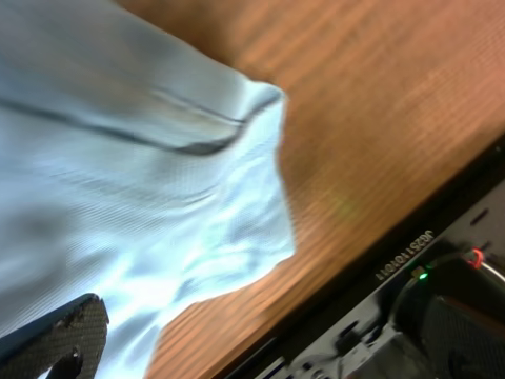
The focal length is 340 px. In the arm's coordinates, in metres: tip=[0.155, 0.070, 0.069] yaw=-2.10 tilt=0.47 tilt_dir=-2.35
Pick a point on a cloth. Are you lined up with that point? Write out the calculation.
Cloth: at (107, 196)
Where the gripper would land: (191, 188)
Gap right in the picture: about -0.034 m
Gap up in the picture: about 0.004 m
Picture right, in the arm's axes = (cos(yaw), sin(yaw)) = (cos(-2.10), sin(-2.10)) = (-0.505, -0.863)
Picture up, in the arm's axes = (-sin(yaw), cos(yaw)) = (0.863, -0.505)
Move = gap right * picture right + gap up * picture up = -0.034 * (-0.505, -0.863) + 0.004 * (0.863, -0.505) = (0.021, 0.027) m
New position = tip + move = (0.155, 0.070) + (0.021, 0.027) = (0.176, 0.097) m
Length of the move = sqrt(0.021^2 + 0.027^2) = 0.034 m
Lined up (within 0.02 m)? 0.034 >= 0.02, so no
